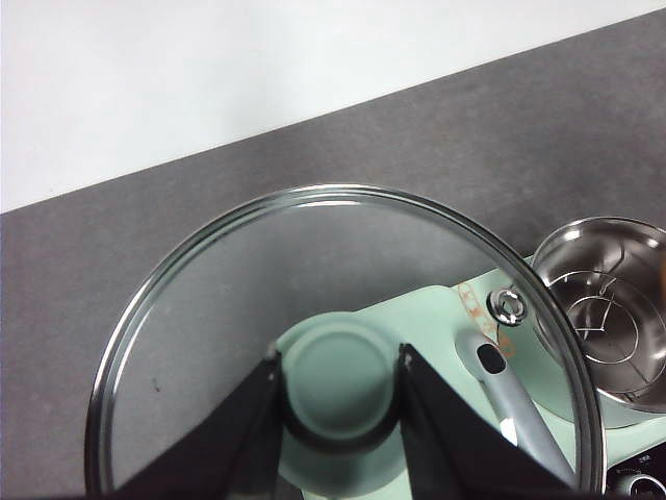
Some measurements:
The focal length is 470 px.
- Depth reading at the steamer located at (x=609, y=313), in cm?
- The camera is 42.6 cm from the steamer located at (x=609, y=313).
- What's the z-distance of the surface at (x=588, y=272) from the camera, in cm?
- About 42.7 cm.
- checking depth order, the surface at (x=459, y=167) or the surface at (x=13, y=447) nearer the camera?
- The surface at (x=13, y=447) sits closer.
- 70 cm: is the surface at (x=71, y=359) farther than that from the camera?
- no
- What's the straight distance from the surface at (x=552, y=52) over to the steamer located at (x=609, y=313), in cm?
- I get 44.9 cm.
